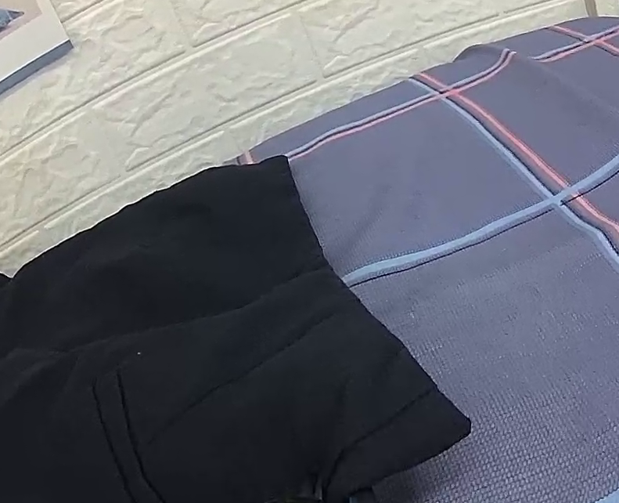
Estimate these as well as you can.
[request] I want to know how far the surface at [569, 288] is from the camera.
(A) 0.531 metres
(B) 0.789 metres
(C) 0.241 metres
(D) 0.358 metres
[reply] C
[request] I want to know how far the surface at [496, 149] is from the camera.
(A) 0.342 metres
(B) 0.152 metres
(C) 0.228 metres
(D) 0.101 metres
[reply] A
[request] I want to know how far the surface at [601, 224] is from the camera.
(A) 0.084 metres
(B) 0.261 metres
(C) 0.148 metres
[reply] B
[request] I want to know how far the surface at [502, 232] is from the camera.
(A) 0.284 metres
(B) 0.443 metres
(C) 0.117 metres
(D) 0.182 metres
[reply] A
